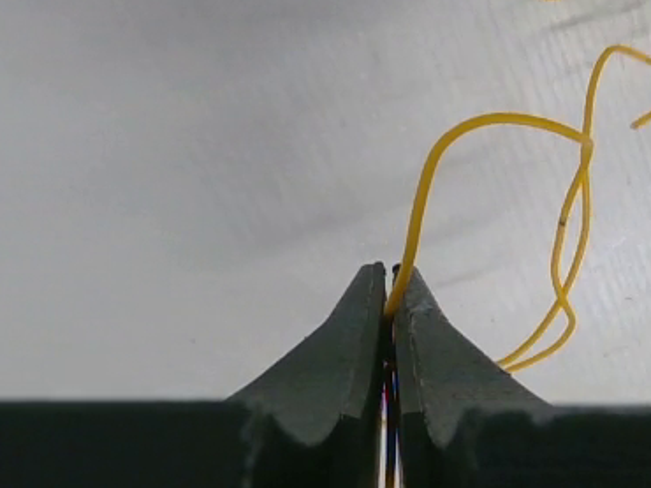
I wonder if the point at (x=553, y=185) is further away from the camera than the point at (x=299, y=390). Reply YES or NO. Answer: YES
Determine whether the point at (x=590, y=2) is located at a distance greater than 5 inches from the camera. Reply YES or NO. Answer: YES
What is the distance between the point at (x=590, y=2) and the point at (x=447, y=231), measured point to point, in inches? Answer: 3.5 inches
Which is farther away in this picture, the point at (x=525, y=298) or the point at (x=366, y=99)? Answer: the point at (x=525, y=298)
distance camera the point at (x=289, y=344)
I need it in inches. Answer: 10.8 inches
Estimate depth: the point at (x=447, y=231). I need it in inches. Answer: 9.4 inches
